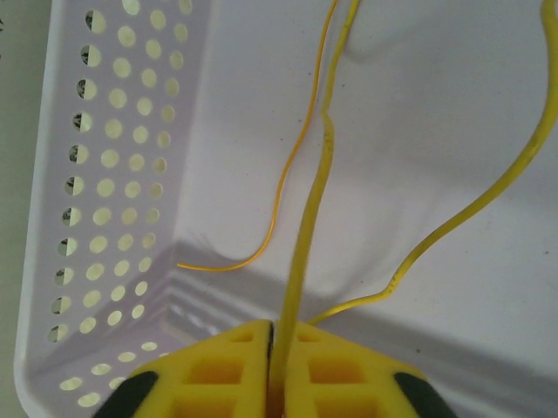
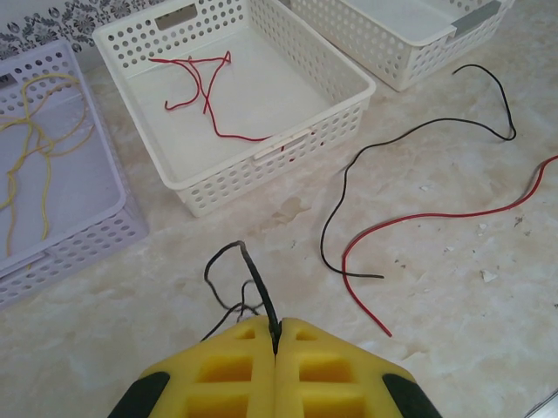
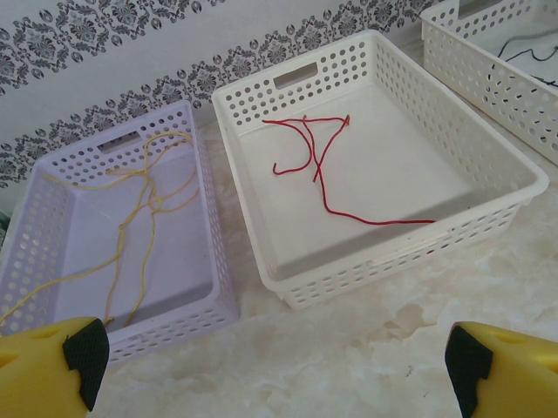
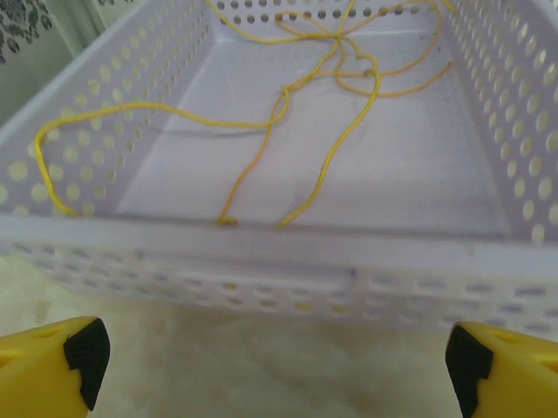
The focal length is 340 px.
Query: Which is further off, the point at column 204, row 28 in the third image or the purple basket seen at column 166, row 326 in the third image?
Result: The point at column 204, row 28 in the third image.
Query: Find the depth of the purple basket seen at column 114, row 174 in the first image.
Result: Approx. 17.0 cm.
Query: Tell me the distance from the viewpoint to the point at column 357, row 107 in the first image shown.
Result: Approx. 15.5 cm.
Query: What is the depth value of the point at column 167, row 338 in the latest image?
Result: Approx. 16.9 cm.
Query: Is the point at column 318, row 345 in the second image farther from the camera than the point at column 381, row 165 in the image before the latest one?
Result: No.
